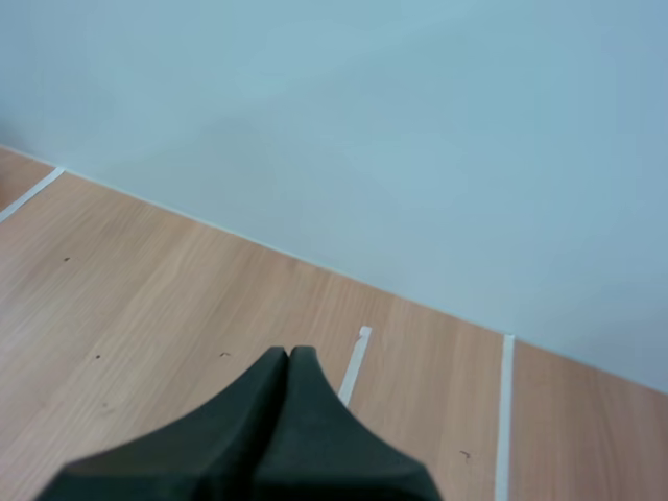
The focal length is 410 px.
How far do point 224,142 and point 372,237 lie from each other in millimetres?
184

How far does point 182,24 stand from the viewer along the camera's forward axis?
1.102 feet

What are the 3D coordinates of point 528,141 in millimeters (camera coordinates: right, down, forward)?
(149, -89, 316)

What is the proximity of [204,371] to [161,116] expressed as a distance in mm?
265

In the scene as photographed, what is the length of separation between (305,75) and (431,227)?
0.187 m

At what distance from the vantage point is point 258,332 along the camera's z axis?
43.8 centimetres

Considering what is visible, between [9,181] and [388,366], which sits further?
[9,181]

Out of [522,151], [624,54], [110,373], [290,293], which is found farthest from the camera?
[290,293]

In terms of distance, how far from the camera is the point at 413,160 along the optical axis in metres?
0.360

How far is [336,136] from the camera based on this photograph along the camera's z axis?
0.367 metres

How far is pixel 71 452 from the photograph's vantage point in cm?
33.9

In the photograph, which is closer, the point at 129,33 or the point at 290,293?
the point at 129,33

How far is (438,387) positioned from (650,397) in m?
0.257

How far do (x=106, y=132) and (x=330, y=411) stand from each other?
1.619 ft

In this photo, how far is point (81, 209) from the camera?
50.4 centimetres

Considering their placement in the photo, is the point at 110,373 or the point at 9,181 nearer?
the point at 110,373

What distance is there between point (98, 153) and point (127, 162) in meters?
0.041

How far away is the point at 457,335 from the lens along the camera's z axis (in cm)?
47.7

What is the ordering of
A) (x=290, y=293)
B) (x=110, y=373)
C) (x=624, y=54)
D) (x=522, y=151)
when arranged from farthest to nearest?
(x=290, y=293)
(x=110, y=373)
(x=522, y=151)
(x=624, y=54)

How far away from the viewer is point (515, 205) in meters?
0.361

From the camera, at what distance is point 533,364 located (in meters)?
0.467

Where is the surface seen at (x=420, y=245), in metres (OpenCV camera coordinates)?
(0.087, -0.009, 0.432)

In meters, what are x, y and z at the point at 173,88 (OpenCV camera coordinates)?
(-0.158, -0.160, 0.386)
